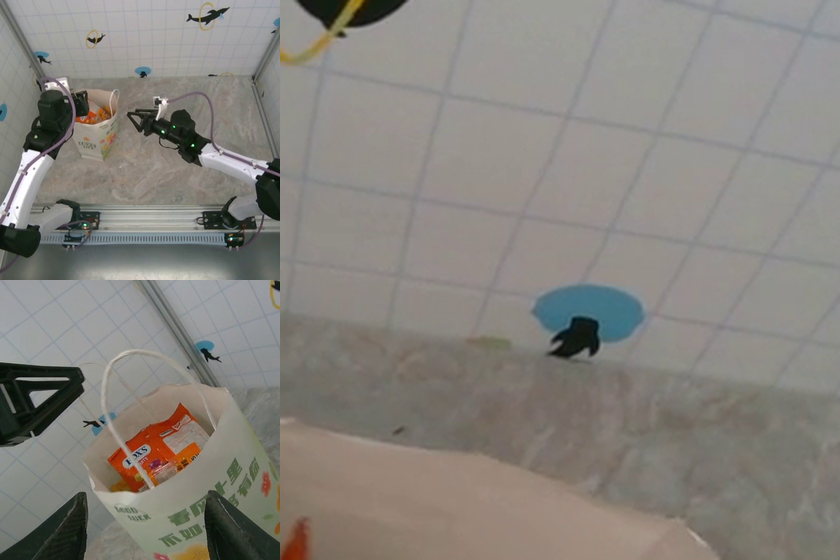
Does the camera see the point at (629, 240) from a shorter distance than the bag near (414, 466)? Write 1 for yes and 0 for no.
0
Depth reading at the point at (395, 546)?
Around 26.5cm.
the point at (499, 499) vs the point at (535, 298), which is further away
The point at (535, 298).
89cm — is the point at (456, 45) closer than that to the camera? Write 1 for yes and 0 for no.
1
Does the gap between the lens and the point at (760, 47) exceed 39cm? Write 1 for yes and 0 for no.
1
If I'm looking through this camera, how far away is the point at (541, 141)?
Around 56.3cm.
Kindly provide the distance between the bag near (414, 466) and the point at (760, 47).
Around 40.2cm.
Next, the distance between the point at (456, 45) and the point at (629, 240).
Around 19.7cm.
